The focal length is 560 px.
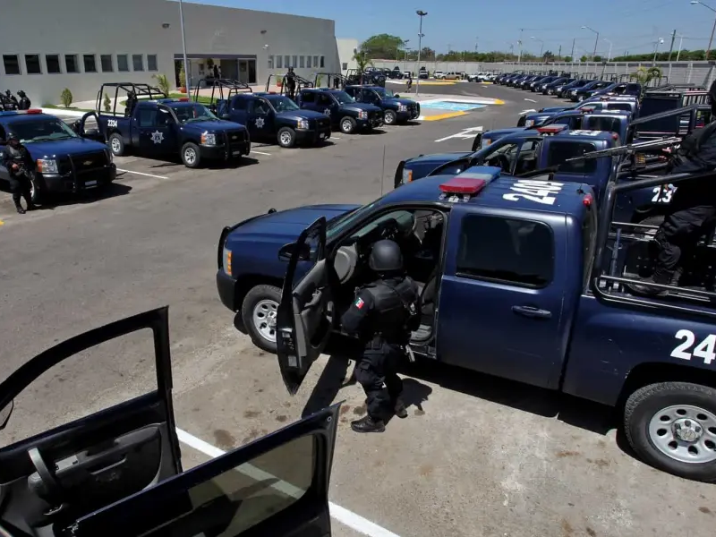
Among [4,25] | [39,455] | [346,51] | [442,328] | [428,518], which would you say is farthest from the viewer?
[346,51]

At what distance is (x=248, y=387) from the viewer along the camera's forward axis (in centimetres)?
476

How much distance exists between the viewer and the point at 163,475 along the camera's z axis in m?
2.79

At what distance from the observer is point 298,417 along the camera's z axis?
14.3 ft

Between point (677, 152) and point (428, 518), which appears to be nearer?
point (428, 518)

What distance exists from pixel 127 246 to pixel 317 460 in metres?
7.21

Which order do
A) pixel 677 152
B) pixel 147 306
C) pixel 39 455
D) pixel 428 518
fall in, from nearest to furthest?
1. pixel 39 455
2. pixel 428 518
3. pixel 677 152
4. pixel 147 306

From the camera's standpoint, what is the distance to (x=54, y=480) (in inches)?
94.3

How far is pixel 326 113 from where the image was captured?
72.9ft

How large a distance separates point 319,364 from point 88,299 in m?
3.18

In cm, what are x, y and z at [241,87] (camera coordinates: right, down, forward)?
(-465, -718, 2195)

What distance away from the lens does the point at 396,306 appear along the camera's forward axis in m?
3.90

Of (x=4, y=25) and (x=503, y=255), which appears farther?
(x=4, y=25)

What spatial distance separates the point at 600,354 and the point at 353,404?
186cm

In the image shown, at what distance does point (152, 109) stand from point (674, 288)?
1459 centimetres

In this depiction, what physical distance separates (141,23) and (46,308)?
37.1m

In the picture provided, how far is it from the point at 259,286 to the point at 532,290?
238 cm

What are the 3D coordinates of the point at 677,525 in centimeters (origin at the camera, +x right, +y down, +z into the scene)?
(188, 153, 356)

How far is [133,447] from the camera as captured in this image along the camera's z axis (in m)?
2.72

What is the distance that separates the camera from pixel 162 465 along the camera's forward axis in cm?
280

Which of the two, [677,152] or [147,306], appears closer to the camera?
[677,152]

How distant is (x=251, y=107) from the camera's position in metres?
19.1

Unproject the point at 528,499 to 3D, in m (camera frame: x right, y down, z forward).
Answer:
(1.07, 1.47, 3.70)
